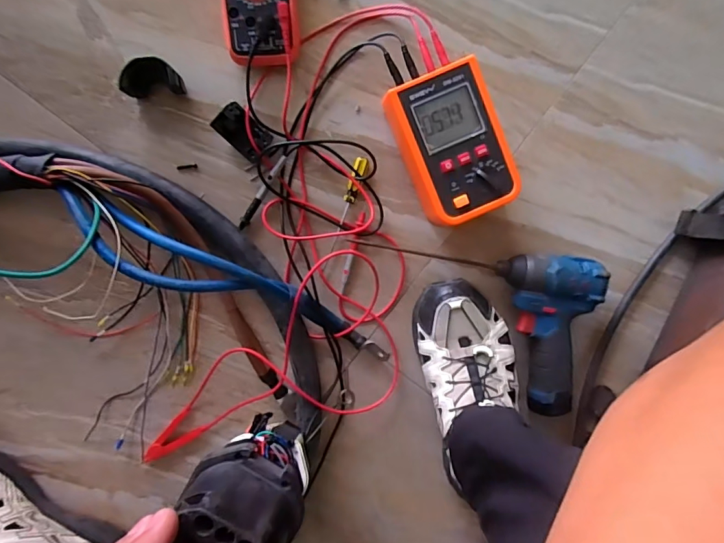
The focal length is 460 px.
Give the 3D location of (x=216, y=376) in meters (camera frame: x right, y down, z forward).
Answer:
(-0.175, 0.125, 0.550)

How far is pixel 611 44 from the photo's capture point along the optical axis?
1.814ft

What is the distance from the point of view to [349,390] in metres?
0.572

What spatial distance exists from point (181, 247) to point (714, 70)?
66.6 centimetres

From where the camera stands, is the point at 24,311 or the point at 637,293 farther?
the point at 637,293

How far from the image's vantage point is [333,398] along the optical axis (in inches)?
22.32

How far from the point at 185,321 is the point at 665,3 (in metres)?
0.687

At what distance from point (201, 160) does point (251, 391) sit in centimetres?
28.2

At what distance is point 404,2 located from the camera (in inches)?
20.76

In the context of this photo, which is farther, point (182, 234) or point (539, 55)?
point (539, 55)

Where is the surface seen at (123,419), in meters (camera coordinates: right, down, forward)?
(-0.290, 0.180, 0.557)

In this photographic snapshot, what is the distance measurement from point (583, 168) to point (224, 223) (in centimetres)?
43.7

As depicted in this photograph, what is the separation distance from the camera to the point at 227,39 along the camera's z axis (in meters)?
0.490

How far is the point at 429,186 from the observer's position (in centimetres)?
49.4

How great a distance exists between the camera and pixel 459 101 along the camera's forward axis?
487 mm

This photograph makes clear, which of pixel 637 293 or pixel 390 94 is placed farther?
pixel 637 293

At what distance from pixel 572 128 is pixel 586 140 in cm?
2.4

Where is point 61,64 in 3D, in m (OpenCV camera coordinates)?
(-0.336, -0.231, 0.512)

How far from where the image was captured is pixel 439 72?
0.481 m

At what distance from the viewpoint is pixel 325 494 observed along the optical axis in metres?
0.592

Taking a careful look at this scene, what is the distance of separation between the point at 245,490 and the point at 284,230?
32.3 cm
